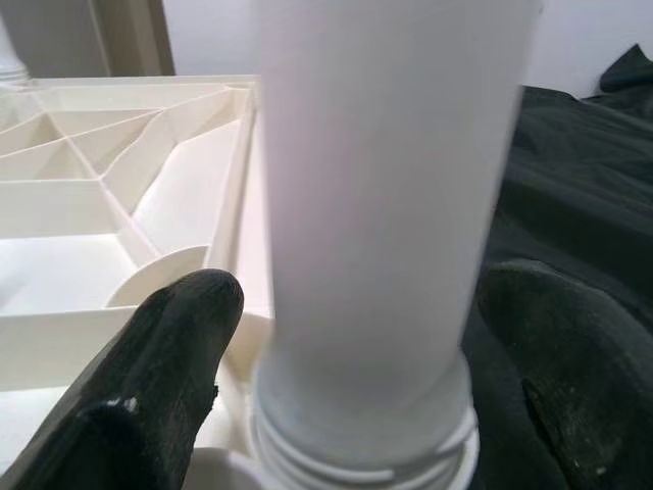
* **the spot at pixel (282, 364) camera depth (m):** 0.068
* **depth at the spot at pixel (583, 132) (m):** 0.380
* **depth reading for the spot at pixel (586, 404) (m):** 0.064
* **the spot at pixel (33, 88) depth from viewpoint (m):** 0.423
* **camera-to-spot at pixel (185, 315) distance (m):** 0.072
* **the spot at pixel (160, 388) camera depth (m):** 0.061
* **depth at the spot at pixel (493, 282) (m):** 0.091
